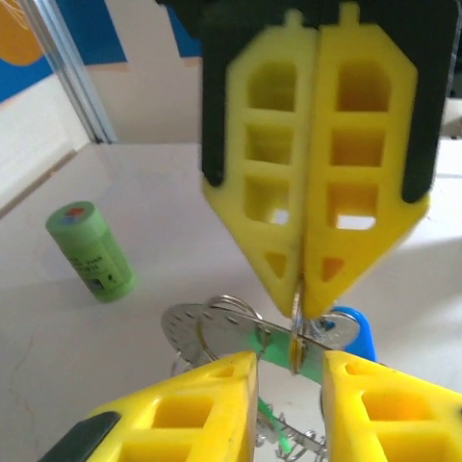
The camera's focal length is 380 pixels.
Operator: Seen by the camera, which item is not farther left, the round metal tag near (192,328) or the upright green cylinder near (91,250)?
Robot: the round metal tag
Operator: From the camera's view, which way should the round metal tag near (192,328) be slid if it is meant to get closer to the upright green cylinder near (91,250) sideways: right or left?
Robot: left
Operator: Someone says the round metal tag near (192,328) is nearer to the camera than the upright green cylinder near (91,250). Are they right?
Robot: yes
